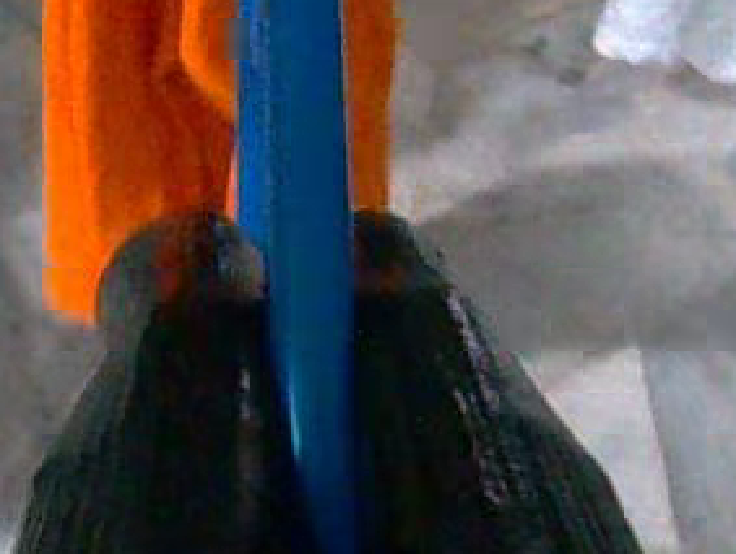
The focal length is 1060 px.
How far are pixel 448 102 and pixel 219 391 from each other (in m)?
0.885

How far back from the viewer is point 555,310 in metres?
0.842

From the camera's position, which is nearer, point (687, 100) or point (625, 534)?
point (625, 534)

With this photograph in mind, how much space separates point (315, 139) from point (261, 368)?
16 millimetres

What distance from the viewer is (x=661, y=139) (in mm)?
924

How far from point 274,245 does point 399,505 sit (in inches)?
0.73

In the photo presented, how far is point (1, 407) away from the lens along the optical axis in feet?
2.536

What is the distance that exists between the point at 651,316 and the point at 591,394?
83mm

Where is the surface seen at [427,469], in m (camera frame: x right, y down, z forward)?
(0.003, 0.011, 0.064)

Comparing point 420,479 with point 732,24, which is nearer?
point 420,479

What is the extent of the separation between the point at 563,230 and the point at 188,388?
32.60 inches

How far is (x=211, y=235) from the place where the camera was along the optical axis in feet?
0.269

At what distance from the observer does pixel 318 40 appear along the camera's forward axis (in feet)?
0.237

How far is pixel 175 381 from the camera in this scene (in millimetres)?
65

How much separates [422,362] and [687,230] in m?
0.850

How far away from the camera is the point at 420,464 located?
64 millimetres

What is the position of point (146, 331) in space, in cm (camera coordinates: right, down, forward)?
(-1.5, 0.4, 6.9)

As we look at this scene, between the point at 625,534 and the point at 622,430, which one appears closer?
the point at 625,534

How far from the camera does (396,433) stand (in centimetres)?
6.6

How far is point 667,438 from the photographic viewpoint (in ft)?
2.622

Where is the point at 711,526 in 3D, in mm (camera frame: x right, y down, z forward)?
(228, 168, 771)
